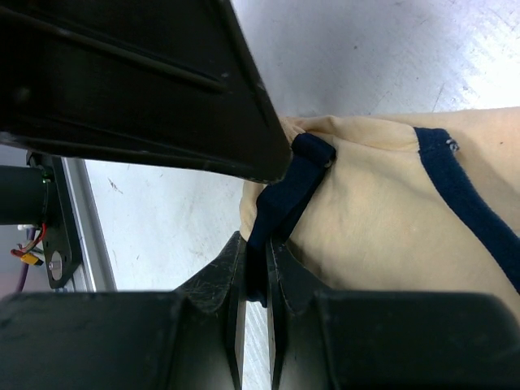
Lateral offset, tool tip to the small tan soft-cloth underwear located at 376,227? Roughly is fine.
About 0.05 m right.

